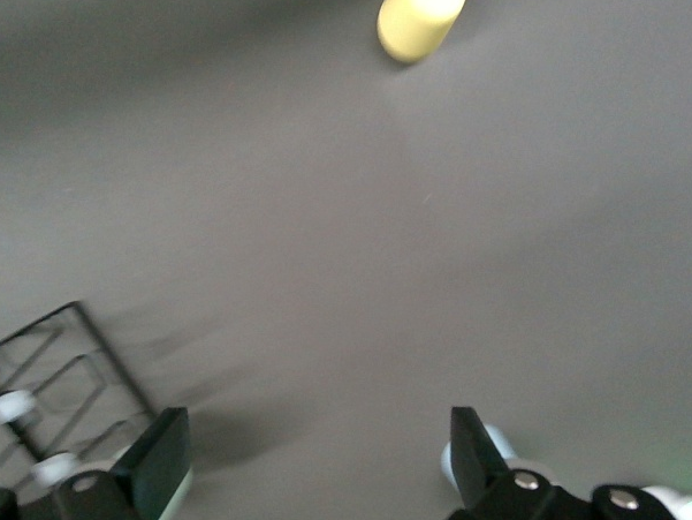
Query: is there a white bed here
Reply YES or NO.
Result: NO.
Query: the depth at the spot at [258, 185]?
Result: ~49.1 cm.
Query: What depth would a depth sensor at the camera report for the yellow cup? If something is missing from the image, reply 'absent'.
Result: ~41.5 cm.
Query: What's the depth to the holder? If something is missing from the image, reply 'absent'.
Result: ~48.3 cm.
